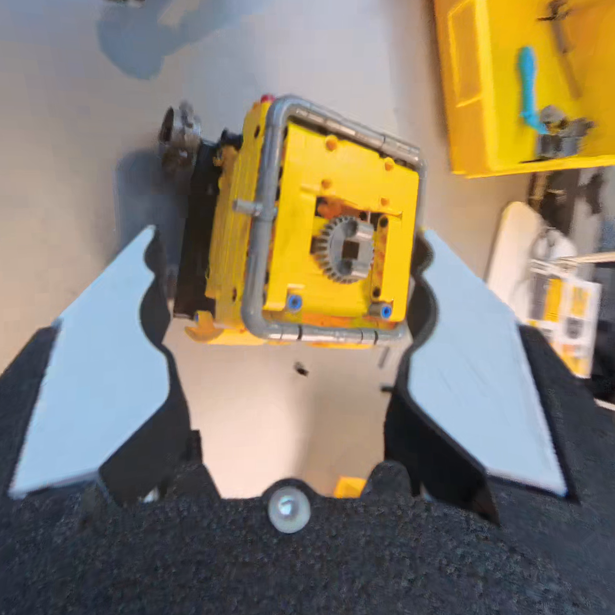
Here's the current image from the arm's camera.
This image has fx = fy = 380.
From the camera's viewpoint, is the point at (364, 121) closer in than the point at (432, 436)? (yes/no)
No.
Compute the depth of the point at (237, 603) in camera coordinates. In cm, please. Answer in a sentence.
The camera depth at the point at (237, 603) is 4.8 cm.
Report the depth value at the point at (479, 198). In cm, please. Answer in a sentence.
The distance from the camera to the point at (479, 198) comes out to 38.5 cm.
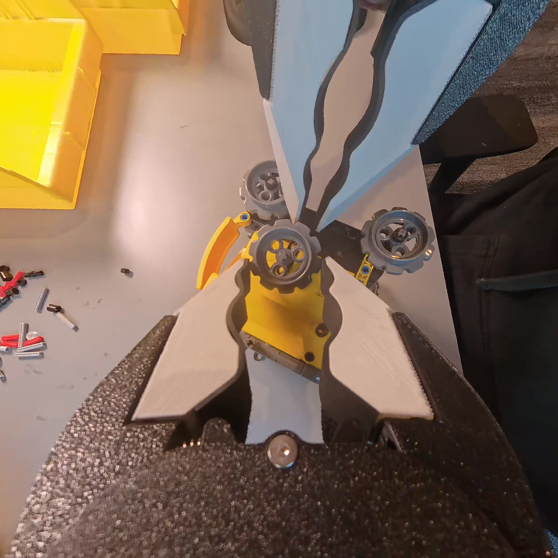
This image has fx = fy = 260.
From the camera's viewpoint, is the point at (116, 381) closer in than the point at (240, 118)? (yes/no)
Yes.
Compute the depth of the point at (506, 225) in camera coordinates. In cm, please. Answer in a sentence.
The camera depth at the point at (506, 225) is 24.3 cm.
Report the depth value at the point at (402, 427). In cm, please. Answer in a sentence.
The distance from the camera to the point at (402, 427) comes out to 5.8 cm.
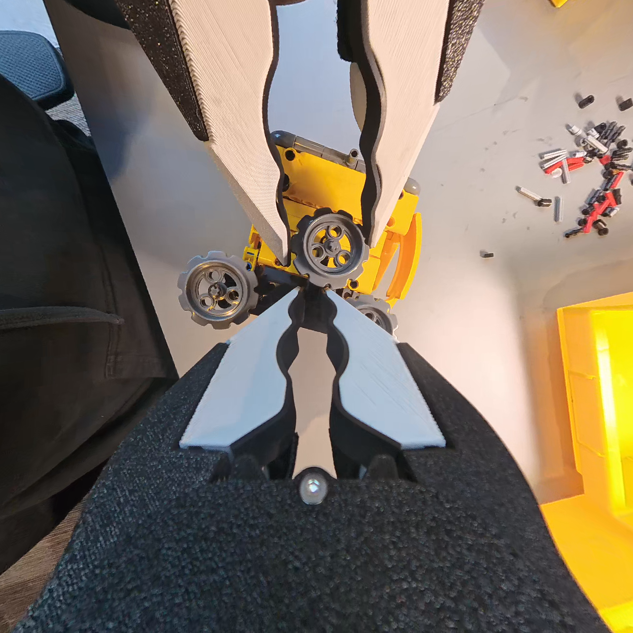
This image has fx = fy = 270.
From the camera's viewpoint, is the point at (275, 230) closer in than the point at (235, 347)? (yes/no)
No.
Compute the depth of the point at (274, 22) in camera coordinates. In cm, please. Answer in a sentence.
The camera depth at the point at (274, 22) is 7.1 cm.
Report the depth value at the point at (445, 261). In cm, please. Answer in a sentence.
The distance from the camera to the point at (445, 261) comes out to 27.0 cm.
